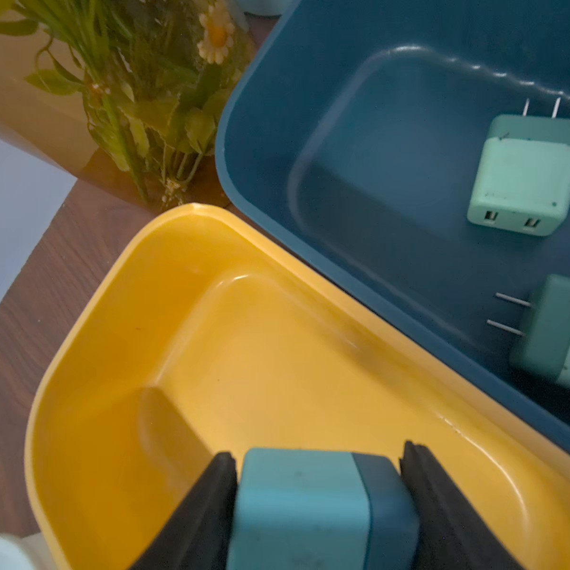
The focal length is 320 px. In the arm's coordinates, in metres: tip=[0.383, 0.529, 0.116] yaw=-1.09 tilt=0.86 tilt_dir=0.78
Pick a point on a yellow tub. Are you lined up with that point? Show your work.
Yellow tub: pixel (258, 316)
Spot straight below the gripper: (310, 469)
Offset right in the picture ≈ -0.065 m
Offset up in the picture ≈ 0.070 m
Picture right, in the arm's axes = (cos(yaw), sin(yaw)) = (cos(-1.09), sin(-1.09)) = (0.462, -0.887)
Picture up, in the arm's axes = (-sin(yaw), cos(yaw)) = (0.887, 0.462)
Move = offset right × picture right + offset up × picture up = -0.065 × (0.462, -0.887) + 0.070 × (0.887, 0.462) = (0.032, 0.090) m
New position = tip + move = (0.383, 0.529) + (0.032, 0.090) = (0.415, 0.619) m
Length of the move = √(0.032² + 0.090²) = 0.096 m
Lined up (within 0.02 m)? 0.096 ≥ 0.02, so no
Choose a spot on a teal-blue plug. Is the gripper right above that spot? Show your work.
Teal-blue plug: pixel (301, 504)
Spot straight below the gripper: (310, 469)
Offset right in the picture ≈ 0.007 m (as if seen from straight overhead; perspective puts the point's pixel left of the landing spot)
Offset up in the picture ≈ -0.002 m
Picture right, in the arm's axes = (cos(yaw), sin(yaw)) = (cos(-1.09), sin(-1.09)) = (0.462, -0.887)
Picture up, in the arm's axes = (-sin(yaw), cos(yaw)) = (0.887, 0.462)
Move = offset right × picture right + offset up × picture up = 0.007 × (0.462, -0.887) + (-0.002) × (0.887, 0.462) = (0.001, -0.007) m
New position = tip + move = (0.383, 0.529) + (0.001, -0.007) = (0.384, 0.522) m
Length of the move = √(0.001² + (-0.007)²) = 0.007 m
Lined up (within 0.02 m)? 0.007 < 0.02, so yes
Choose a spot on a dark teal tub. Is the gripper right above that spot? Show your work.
Dark teal tub: pixel (382, 147)
Spot straight below the gripper: (310, 469)
Offset right in the picture ≈ 0.023 m
Offset up in the picture ≈ 0.174 m
Picture right, in the arm's axes = (cos(yaw), sin(yaw)) = (cos(-1.09), sin(-1.09)) = (0.462, -0.887)
Picture up, in the arm's axes = (-sin(yaw), cos(yaw)) = (0.887, 0.462)
Move = offset right × picture right + offset up × picture up = 0.023 × (0.462, -0.887) + 0.174 × (0.887, 0.462) = (0.165, 0.060) m
New position = tip + move = (0.383, 0.529) + (0.165, 0.060) = (0.548, 0.589) m
Length of the move = √(0.165² + 0.060²) = 0.176 m
Lined up (within 0.02 m)? 0.176 ≥ 0.02, so no
